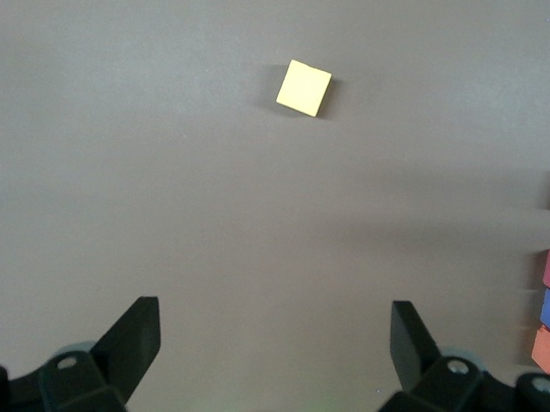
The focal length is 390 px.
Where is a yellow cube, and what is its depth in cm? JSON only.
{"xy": [304, 84], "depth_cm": 54.8}
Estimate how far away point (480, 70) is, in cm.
59.8
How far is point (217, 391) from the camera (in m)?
0.684
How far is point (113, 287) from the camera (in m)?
0.660
